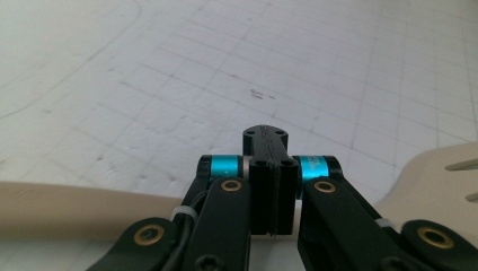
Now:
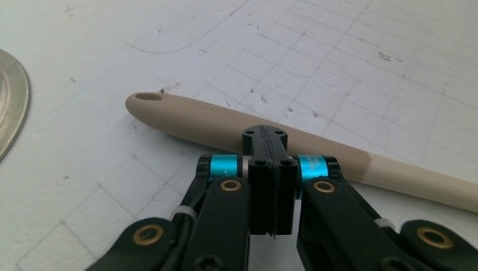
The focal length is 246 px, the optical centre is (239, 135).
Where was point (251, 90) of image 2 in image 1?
[99, 158]
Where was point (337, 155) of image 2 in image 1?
hidden
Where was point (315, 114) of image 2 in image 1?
[171, 178]
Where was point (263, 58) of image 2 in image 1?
[120, 112]
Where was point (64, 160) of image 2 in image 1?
out of view
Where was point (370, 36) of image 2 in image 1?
[244, 71]
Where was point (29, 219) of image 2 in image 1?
out of view
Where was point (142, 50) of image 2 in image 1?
out of view
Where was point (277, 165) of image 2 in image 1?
on the gripper
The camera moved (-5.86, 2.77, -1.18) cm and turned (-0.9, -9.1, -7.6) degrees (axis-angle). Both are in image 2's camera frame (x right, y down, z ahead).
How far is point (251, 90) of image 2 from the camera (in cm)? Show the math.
Same point in image 1: (99, 158)
Lens distortion: small
Corrected for the turn = (99, 158) rotated by (0.9, 9.1, 7.6) degrees = (145, 138)
Disparity in x = 145 − 251 = -106 px
Pixels from centre = 145 − 239 = -94 px
Depth = (focal length × move right − pixels from centre × move ahead) / disparity = (246 × (-5.86) − (-94) × (-1.18)) / (-106) = (-1441.56 − 110.92) / (-106) = -1552.48 / (-106) = 14.6 cm
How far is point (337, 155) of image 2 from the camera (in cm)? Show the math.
Same point in image 1: hidden, so can't triangulate
Depth by eye ≈ 9.6 cm
